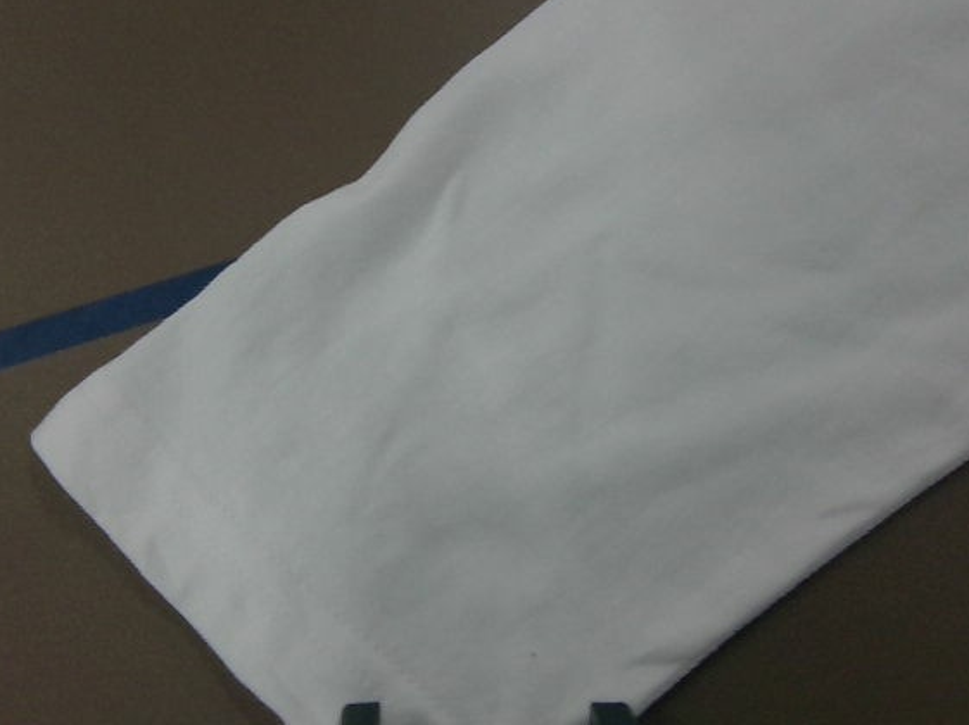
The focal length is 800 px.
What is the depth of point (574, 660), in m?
0.16
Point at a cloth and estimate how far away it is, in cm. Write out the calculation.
Pixel: (541, 401)
Opposite edges: (438, 92), (823, 563)
Apparent size = √((823 − 438)² + (563 − 92)²) = 608 px
Physical size ≈ 14.2 cm
Depth = focal length × physical size ÷ apparent size = 800 × 14.2 ÷ 608 = 18.7 cm
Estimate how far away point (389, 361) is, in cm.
18.5
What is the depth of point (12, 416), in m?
0.18
